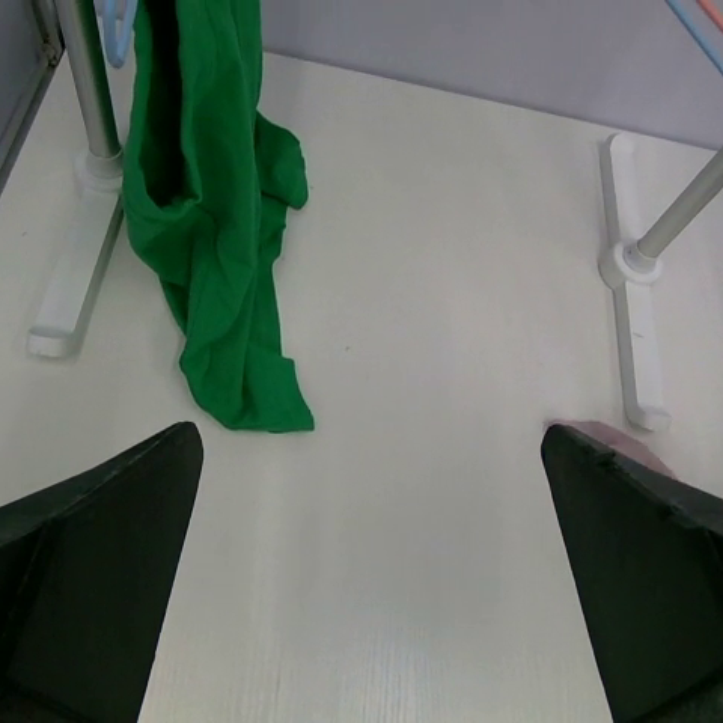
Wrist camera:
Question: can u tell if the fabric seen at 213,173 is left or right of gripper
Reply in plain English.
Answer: The answer is left.

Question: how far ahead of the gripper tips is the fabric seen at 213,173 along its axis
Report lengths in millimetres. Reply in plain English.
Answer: 237 mm or so.

